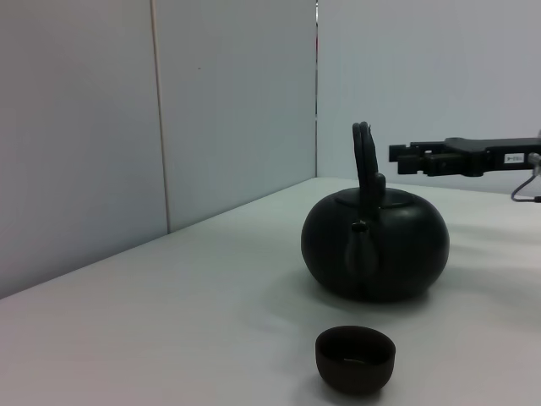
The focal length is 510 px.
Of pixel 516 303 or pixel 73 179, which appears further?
pixel 73 179

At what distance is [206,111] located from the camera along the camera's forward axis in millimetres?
717

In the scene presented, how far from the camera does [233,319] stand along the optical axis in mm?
441

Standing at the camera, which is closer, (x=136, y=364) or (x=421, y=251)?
(x=136, y=364)

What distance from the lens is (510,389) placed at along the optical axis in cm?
33.6

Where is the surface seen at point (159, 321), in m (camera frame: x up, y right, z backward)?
(-0.100, -0.090, -0.441)

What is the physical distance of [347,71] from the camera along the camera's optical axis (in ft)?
3.060

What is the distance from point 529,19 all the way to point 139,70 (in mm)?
569

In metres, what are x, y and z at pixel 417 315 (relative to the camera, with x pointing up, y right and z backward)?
(-0.094, 0.129, -0.438)

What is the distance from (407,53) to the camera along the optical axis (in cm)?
86.9

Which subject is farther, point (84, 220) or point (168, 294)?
point (84, 220)

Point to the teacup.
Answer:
(355, 359)

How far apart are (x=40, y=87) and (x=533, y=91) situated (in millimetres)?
684

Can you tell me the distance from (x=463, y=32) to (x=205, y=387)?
0.703m

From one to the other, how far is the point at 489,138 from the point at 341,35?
31.1cm

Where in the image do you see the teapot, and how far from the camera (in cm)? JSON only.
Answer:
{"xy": [376, 247], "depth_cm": 42.4}

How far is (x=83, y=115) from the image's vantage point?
21.83 inches

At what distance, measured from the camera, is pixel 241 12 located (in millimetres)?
752

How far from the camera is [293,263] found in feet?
1.849
